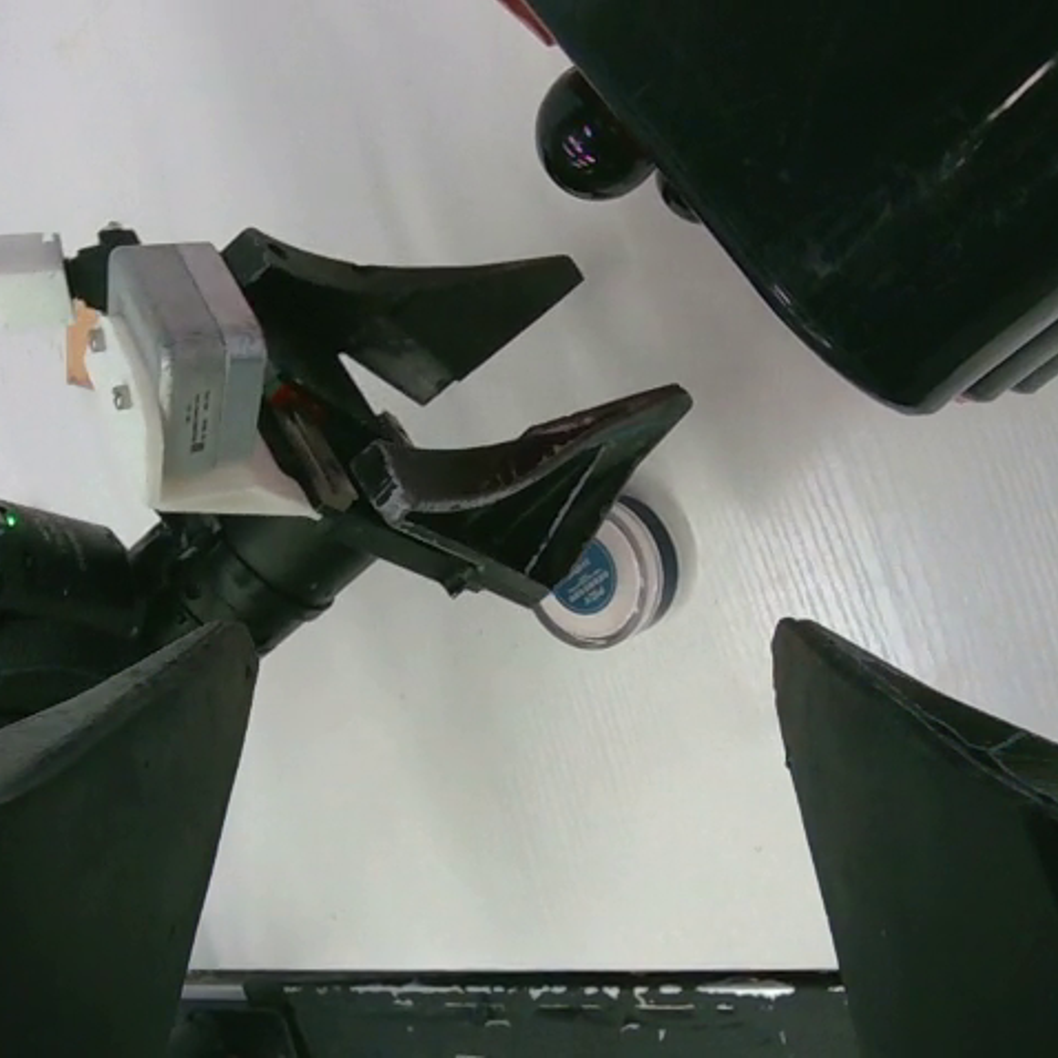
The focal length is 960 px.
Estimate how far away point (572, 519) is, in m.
0.306
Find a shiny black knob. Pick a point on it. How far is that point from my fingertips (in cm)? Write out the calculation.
Where the fingertips would meet: at (504, 638), depth ~ 15.0 cm
Shiny black knob: at (594, 160), depth ~ 21.6 cm
Ahead = object depth - fingertip depth = 21.6 - 15.0 = 6.6 cm
Right of the fingertips ~ 2.0 cm
Down from the fingertips ~ -10.0 cm
Straight-line distance = sqrt(ahead**2 + right**2 + down**2) = sqrt(6.6**2 + 2.0**2 + (-10.0)**2) = 12.1 cm
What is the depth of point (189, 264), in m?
0.217
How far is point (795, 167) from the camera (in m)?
0.160
